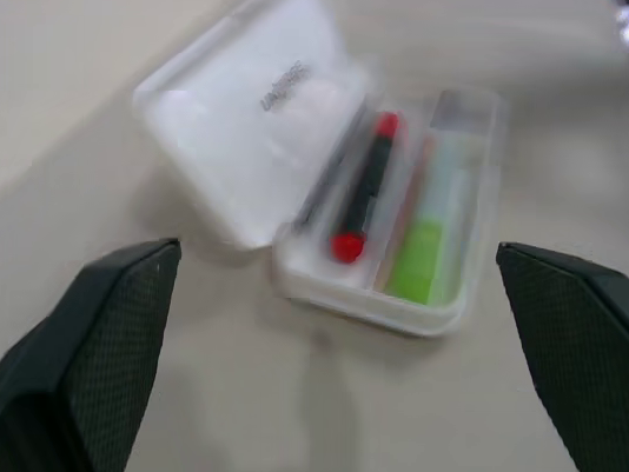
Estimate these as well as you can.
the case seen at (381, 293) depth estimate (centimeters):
21.5
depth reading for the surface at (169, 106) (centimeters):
18.9
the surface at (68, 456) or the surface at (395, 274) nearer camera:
surface at (68, 456)
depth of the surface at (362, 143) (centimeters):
29.4
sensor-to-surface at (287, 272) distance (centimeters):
21.8
